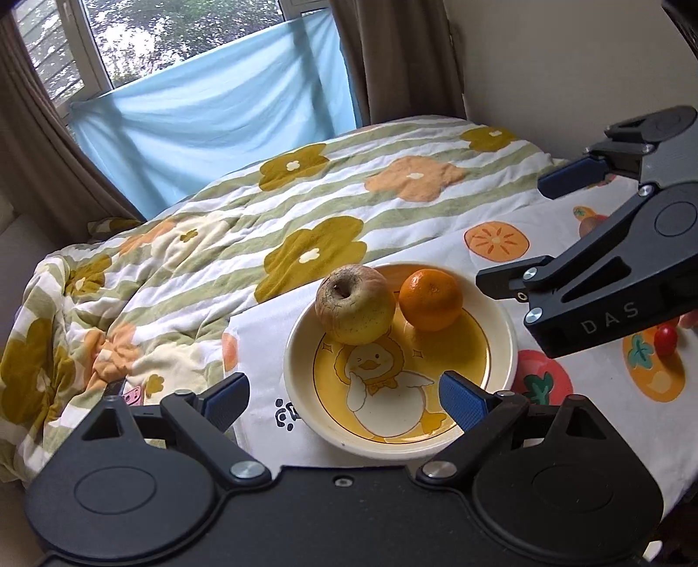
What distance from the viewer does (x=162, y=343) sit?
0.666m

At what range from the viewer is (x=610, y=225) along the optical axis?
87 mm

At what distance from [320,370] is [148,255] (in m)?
0.866

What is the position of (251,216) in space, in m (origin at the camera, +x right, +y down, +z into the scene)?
(-0.285, -0.268, 0.950)

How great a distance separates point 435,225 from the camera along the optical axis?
70.4 cm

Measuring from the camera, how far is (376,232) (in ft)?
2.326

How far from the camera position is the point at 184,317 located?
70.7 cm

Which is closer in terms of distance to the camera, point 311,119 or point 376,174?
point 376,174

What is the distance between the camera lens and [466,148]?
3.111 feet

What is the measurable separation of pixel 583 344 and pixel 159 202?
1.699 metres

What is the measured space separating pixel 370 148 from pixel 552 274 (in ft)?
3.566

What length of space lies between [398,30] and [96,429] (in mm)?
1591

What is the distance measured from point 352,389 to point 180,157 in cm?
147.3

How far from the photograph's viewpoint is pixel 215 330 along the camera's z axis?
66.1 centimetres

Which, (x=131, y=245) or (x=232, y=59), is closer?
(x=131, y=245)

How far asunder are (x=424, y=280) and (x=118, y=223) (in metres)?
1.530

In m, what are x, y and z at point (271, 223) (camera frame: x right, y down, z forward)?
(-0.208, -0.226, 0.890)

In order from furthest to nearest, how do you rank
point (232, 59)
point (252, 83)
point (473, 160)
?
point (252, 83) > point (232, 59) > point (473, 160)

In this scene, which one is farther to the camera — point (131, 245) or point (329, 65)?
point (329, 65)

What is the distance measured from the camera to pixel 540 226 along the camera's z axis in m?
0.374

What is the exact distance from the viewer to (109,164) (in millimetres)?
1140

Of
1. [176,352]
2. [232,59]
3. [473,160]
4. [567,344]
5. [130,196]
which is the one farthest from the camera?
[130,196]

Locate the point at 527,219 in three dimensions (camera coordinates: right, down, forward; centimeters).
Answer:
(25.3, -11.6, 38.8)
